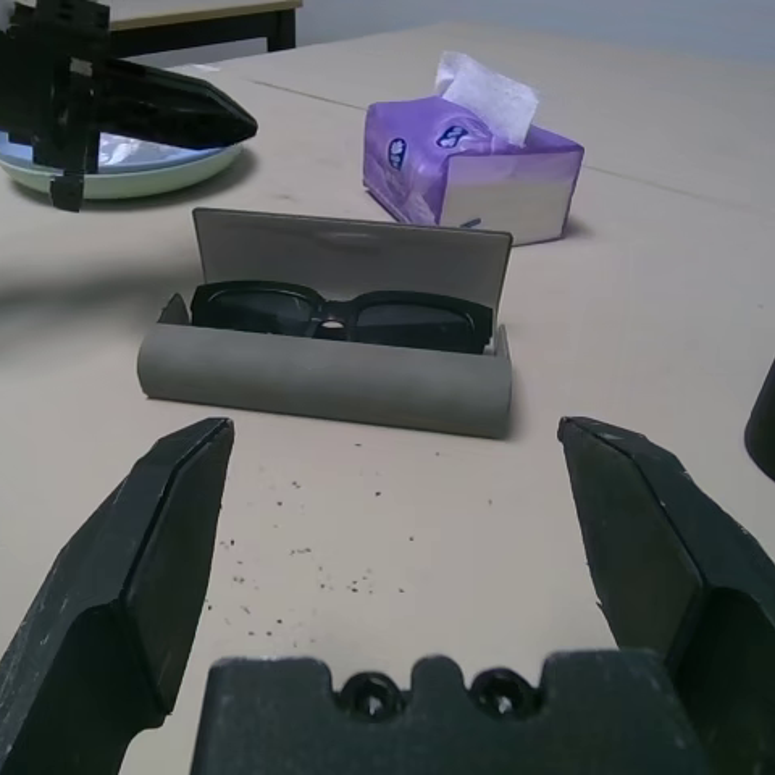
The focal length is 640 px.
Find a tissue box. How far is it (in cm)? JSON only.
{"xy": [436, 168], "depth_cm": 36.6}
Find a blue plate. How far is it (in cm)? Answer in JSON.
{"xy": [123, 154], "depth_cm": 43.6}
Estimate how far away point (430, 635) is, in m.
0.185
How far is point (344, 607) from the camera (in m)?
0.191
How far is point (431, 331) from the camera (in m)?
0.281
